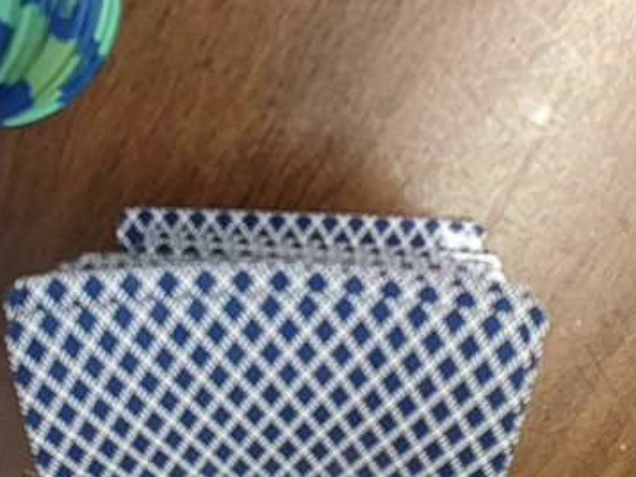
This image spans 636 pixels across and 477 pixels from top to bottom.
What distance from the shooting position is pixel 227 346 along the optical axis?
0.206ft

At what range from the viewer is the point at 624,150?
99 millimetres

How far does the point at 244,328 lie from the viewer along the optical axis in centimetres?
6.2

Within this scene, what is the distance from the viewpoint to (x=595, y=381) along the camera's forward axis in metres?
0.11

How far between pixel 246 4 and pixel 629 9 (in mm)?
66

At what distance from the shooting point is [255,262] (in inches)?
2.44

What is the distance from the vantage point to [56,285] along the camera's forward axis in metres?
0.06

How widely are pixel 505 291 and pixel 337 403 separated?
0.02 m

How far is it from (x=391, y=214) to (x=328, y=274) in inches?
1.54

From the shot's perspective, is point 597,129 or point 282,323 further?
point 597,129

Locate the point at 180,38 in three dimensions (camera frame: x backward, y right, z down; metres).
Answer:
(-0.086, -0.021, -0.031)

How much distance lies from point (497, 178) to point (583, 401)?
5.4cm

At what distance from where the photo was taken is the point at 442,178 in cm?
9.7

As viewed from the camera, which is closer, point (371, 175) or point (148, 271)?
point (148, 271)

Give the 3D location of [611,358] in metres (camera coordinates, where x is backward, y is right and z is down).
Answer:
(-0.113, 0.061, 0.025)

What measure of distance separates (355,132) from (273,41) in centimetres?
1.9

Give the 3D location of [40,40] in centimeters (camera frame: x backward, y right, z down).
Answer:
(-6.9, -3.6, -2.6)

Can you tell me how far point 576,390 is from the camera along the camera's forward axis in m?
0.11

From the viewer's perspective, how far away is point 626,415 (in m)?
0.12

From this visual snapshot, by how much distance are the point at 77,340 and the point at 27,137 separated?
0.144 ft

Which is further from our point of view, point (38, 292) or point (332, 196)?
point (332, 196)
